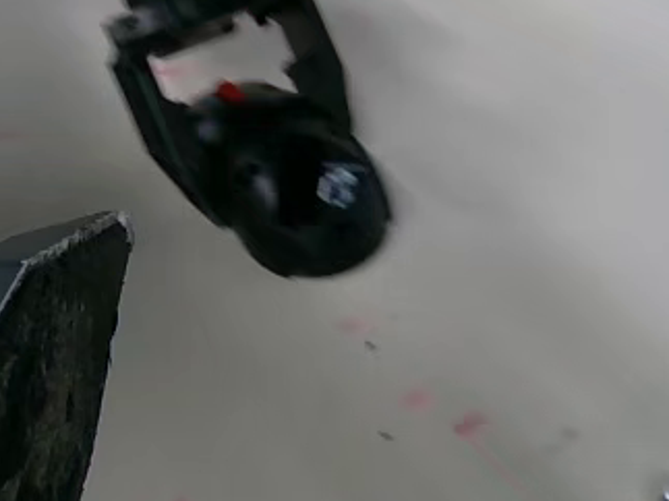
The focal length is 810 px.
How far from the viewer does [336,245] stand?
0.291 m

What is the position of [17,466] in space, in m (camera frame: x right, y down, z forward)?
(-0.027, 0.018, 0.069)

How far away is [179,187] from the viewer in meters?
0.304

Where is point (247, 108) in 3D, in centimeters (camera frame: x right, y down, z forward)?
(-3.5, -5.6, 31.2)

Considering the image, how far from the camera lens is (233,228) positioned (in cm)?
30.5

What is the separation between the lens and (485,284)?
296 millimetres

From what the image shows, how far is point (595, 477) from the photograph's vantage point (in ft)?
0.801

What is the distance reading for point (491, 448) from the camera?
251mm

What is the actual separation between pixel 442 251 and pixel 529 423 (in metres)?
0.076

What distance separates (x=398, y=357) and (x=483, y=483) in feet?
0.166

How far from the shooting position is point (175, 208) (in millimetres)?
316

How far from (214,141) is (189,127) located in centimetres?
1.1

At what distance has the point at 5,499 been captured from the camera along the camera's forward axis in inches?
2.66

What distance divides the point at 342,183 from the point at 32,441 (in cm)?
22.9

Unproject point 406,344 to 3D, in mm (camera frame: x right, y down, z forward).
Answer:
(24, 31, 276)

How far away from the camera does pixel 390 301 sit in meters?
0.289

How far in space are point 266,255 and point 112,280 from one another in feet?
0.652

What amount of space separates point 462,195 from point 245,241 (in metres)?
0.092
